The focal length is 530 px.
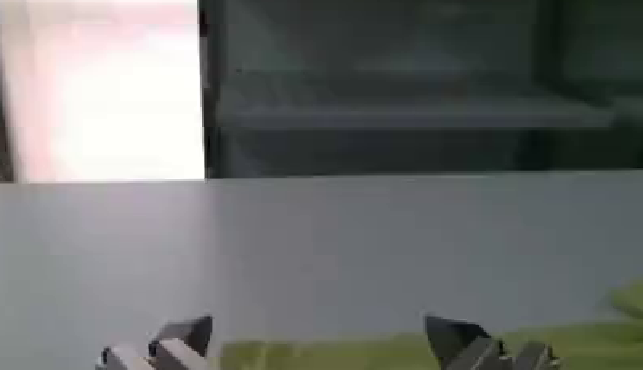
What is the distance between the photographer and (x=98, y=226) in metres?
0.463

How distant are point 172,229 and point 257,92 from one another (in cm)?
81.6

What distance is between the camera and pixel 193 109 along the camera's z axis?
1.612 metres

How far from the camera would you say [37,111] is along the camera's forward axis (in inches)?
62.08

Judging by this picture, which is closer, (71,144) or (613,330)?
(613,330)

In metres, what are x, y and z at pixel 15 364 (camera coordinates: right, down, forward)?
(-0.182, 0.107, 0.299)

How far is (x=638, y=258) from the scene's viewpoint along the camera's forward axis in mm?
458

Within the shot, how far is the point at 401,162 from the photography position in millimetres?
1549

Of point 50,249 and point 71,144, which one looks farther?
point 71,144

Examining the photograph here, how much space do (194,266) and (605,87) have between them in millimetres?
1197

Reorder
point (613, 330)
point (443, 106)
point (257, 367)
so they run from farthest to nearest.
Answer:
1. point (443, 106)
2. point (613, 330)
3. point (257, 367)

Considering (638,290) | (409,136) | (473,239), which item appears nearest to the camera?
(638,290)

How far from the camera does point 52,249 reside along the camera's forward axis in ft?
1.390

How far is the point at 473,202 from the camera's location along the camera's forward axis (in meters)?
0.553

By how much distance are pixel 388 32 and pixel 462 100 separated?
31.6 cm

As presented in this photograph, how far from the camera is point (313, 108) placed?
1.144m

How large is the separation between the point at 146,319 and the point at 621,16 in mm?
1275

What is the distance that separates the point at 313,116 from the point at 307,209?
60.9 centimetres

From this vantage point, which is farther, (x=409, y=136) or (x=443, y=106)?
(x=409, y=136)

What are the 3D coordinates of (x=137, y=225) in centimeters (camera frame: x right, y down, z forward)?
(-16.8, 3.6, 47.0)

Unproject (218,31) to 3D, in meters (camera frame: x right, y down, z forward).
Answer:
(-0.267, -0.397, 1.362)

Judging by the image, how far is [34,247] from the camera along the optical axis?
425 millimetres

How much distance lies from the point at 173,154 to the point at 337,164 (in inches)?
21.01
